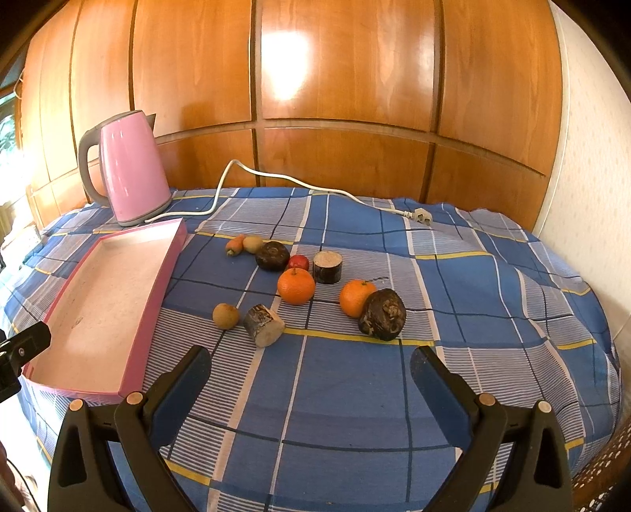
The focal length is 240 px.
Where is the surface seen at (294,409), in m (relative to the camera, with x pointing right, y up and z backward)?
(-0.011, -0.100, -0.161)

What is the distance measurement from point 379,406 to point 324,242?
0.786ft

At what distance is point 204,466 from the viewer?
0.115m

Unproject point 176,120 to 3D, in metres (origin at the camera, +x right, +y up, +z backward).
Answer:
(-0.323, 0.376, -0.434)

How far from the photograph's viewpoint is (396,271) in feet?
0.978

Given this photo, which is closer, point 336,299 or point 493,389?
point 493,389

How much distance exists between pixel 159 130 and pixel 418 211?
2.090 ft

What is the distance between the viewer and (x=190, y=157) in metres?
0.494

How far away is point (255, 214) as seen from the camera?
412 millimetres

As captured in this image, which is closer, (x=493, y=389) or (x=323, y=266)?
(x=493, y=389)

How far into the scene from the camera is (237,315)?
0.218 metres

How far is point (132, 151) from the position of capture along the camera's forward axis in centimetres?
32.6

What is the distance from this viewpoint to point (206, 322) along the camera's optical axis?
22.6 cm

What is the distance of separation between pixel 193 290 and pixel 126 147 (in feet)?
1.119

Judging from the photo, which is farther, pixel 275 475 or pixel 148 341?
pixel 148 341

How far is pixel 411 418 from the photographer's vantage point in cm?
15.0

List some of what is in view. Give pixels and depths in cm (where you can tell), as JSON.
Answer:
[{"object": "plug", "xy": [420, 214], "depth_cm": 38.8}, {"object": "shallow pink-rimmed tray", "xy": [157, 287], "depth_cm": 22.2}, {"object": "pink electric kettle", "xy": [128, 167], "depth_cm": 33.6}, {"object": "brown-yellow ball", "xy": [225, 315], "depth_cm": 21.0}, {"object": "small red fruit", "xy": [298, 262]}]

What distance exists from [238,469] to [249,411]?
47 mm
